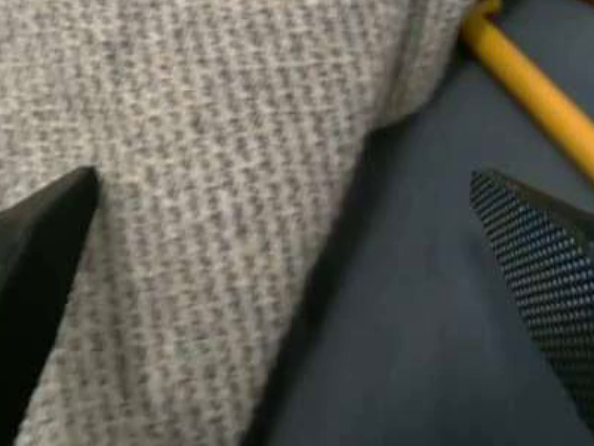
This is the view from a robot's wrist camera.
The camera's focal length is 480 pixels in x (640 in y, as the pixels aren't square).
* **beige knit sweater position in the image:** (141, 52)
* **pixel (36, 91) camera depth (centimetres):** 12.7
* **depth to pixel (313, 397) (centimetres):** 13.8
